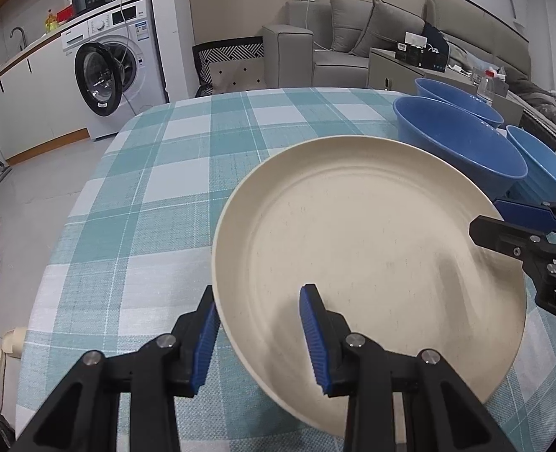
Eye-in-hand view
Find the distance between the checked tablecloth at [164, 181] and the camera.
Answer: 276 mm
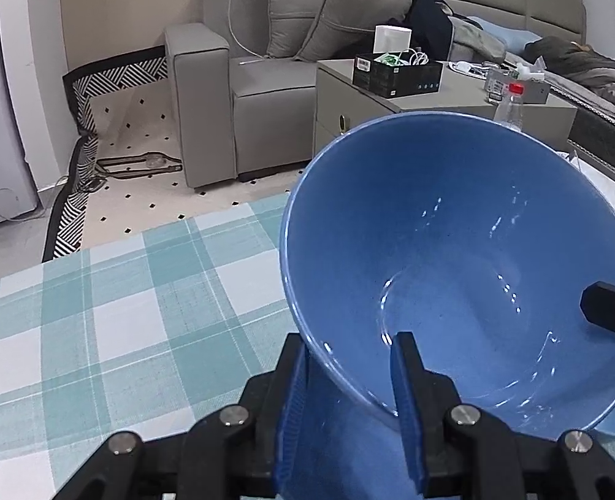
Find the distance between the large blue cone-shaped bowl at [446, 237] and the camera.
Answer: 201 mm
